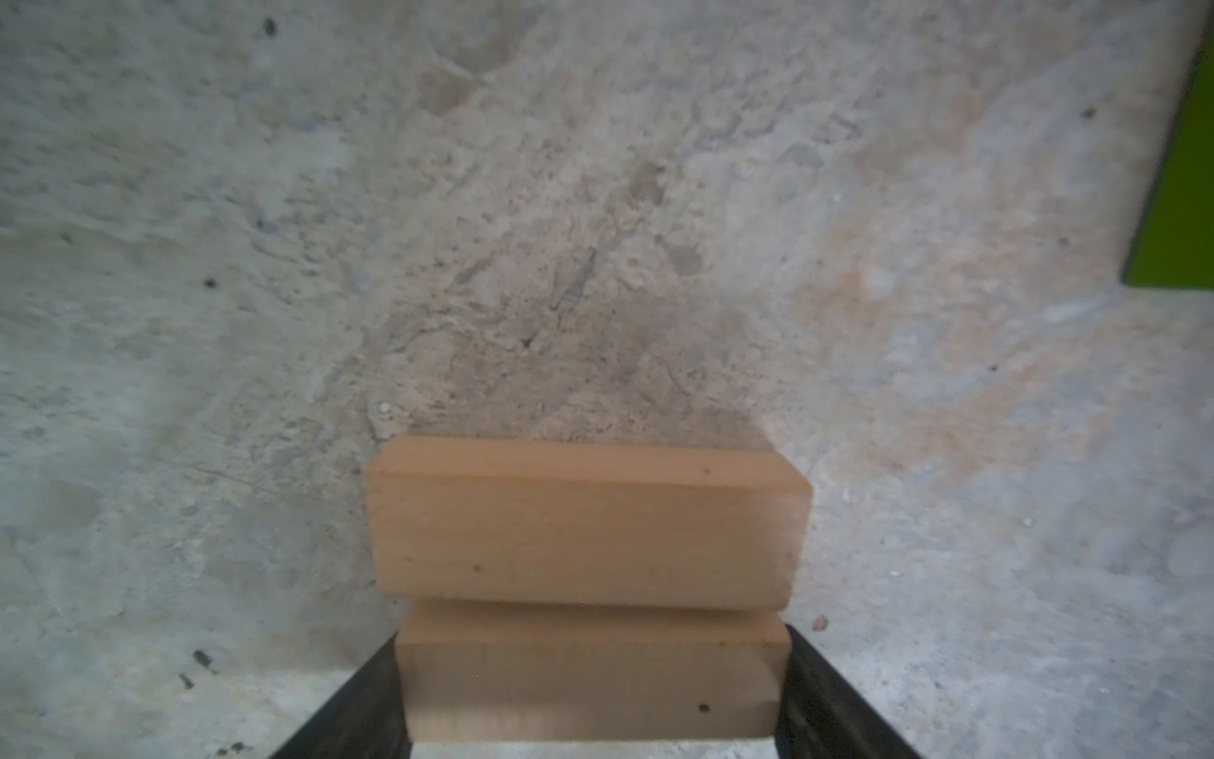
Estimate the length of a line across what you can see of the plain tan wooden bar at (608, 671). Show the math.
Physical size ≈ 7.2 cm
Edge pixels: (399, 671), (785, 671)
Size in pixels = 785 − 399 = 386 px
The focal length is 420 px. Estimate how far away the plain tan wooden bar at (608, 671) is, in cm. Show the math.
Depth = focal length × physical size / size in pixels = 420 × 7.2 / 386 = 7.8 cm
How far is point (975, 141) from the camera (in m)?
0.07
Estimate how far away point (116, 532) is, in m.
0.09
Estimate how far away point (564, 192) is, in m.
0.07
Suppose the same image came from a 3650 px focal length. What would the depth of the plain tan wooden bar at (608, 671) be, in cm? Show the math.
Depth = focal length × physical size / size in pixels = 3650 × 7.2 / 386 = 68.1 cm
